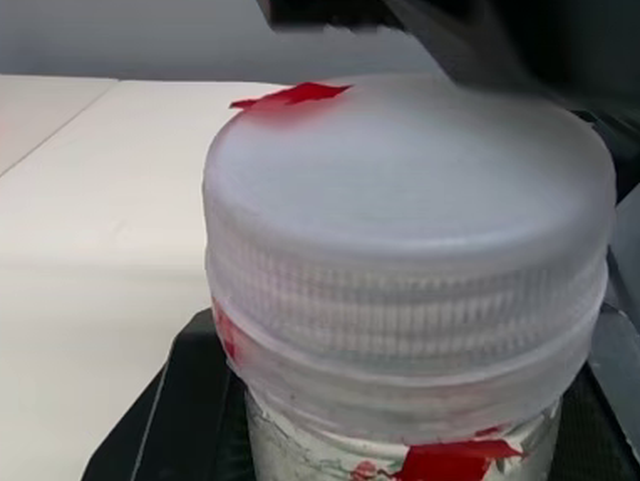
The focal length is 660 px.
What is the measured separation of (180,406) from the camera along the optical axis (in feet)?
0.208

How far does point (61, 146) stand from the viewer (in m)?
0.531

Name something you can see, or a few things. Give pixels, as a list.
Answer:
- cap (406, 233)

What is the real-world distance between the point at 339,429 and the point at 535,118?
0.039 m

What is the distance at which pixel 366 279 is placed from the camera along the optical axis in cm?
5.2

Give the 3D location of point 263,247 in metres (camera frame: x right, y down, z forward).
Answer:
(-0.005, 0.001, 0.054)

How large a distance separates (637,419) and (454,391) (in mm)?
19

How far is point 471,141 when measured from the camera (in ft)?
0.207

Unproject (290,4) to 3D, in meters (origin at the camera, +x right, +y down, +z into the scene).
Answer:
(-0.005, -0.039, 0.107)

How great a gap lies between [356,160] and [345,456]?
0.027 meters

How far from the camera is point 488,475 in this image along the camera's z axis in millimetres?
61

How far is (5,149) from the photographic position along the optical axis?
0.528 metres

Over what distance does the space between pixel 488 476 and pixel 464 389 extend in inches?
0.46

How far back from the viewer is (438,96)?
7.4 cm

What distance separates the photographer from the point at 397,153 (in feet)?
0.201
